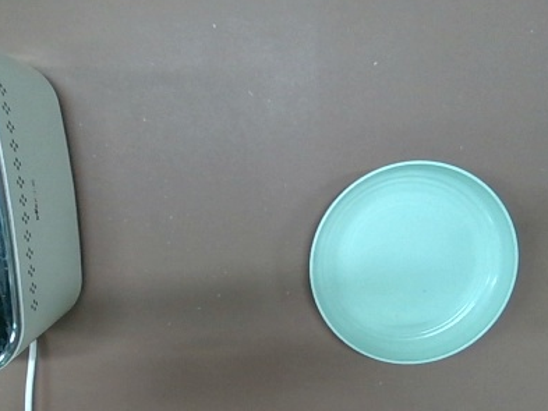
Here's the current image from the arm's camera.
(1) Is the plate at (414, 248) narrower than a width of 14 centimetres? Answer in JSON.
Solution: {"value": false}
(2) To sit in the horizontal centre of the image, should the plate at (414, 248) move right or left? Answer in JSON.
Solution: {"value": "left"}
